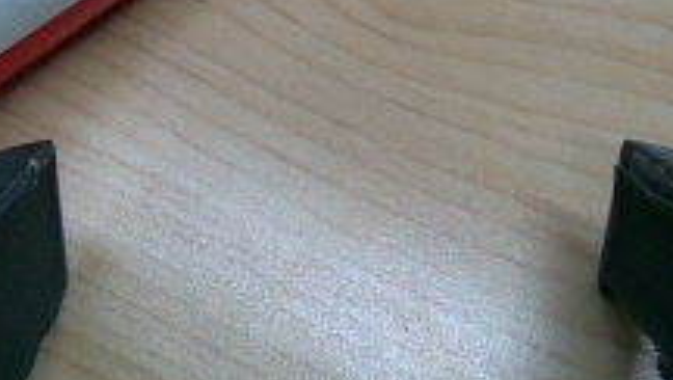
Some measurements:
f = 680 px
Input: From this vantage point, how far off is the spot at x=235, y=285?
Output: 104 mm
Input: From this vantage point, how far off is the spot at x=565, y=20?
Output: 129 mm
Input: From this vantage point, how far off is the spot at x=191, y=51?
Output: 120 mm
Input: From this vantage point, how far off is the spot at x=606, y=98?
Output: 123 mm
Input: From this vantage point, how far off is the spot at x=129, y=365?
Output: 98 mm
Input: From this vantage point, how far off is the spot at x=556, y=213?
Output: 113 mm
